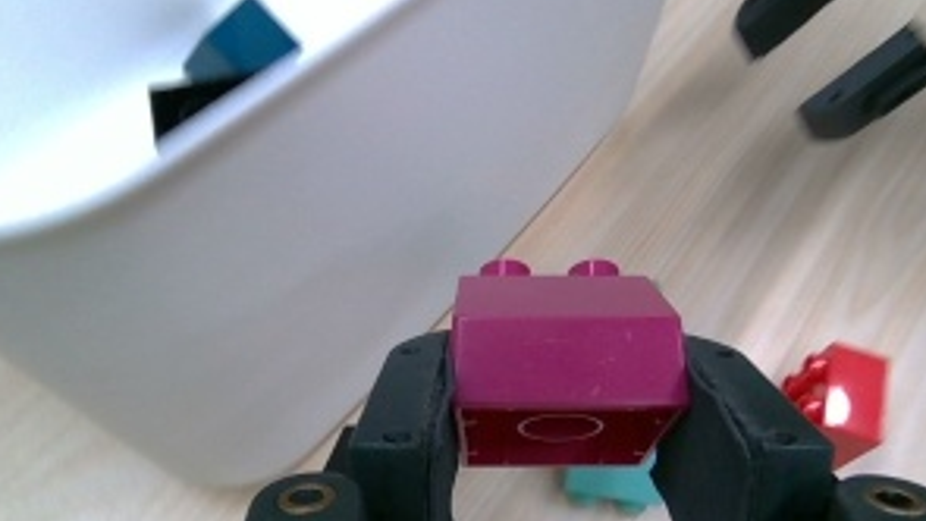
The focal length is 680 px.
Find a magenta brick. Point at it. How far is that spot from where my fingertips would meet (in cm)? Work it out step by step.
Where the fingertips would meet: pixel (567, 396), depth ≈ 11.2 cm
Magenta brick: pixel (563, 371), depth ≈ 9.2 cm
Forward = object depth - fingertip depth = 9.2 - 11.2 = -2.0 cm
Right of the fingertips ≈ -0.2 cm
Down from the fingertips ≈ -0.5 cm
Straight-line distance = √(forward² + right² + down²) = √((-2.0)² + (-0.2)² + (-0.5)²) = 2.1 cm
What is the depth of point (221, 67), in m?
0.267
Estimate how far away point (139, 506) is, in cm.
21.4
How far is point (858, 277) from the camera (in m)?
0.274
